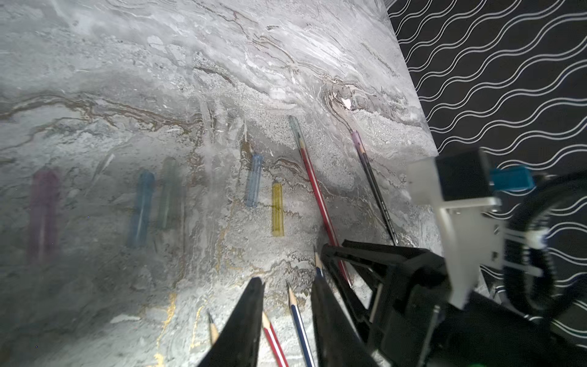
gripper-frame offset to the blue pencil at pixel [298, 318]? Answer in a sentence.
The blue pencil at pixel [298, 318] is 0.009 m to the right, 0.098 m down and 0.044 m forward.
